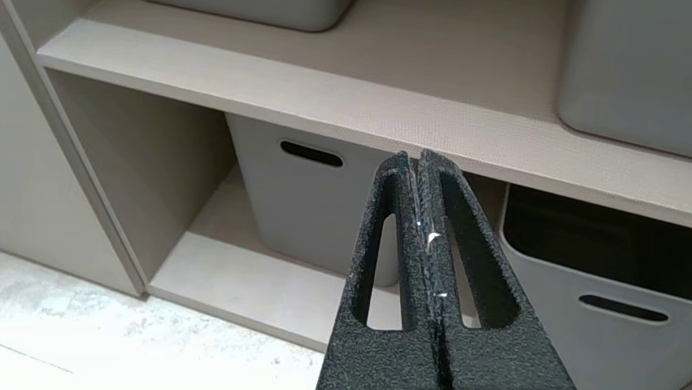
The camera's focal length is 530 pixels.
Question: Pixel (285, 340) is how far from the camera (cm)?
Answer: 79.2

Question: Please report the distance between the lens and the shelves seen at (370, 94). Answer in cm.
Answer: 46.6

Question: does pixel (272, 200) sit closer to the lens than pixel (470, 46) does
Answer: nope

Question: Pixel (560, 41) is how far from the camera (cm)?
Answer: 52.1

